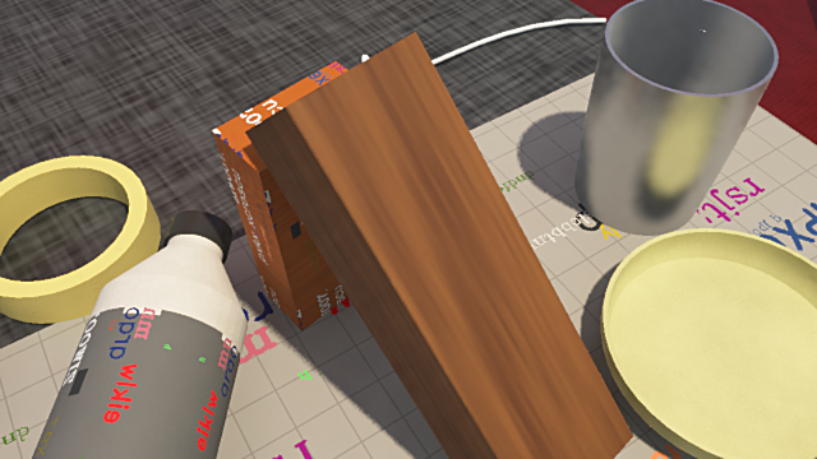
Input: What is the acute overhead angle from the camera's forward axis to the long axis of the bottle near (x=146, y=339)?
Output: 5 deg
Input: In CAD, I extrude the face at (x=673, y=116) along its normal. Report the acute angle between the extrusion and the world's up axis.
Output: 89 deg
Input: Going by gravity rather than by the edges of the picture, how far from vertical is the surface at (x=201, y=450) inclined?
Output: 17 deg
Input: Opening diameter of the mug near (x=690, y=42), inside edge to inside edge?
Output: 3 inches
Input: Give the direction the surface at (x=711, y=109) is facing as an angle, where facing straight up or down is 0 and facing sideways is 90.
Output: 90 deg
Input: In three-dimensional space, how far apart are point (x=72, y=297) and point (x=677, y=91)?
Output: 12 inches
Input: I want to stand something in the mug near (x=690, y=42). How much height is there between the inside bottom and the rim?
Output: 4 inches
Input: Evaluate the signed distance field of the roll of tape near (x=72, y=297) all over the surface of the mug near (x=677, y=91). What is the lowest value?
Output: 9 inches
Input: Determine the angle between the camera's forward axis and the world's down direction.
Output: 39 deg
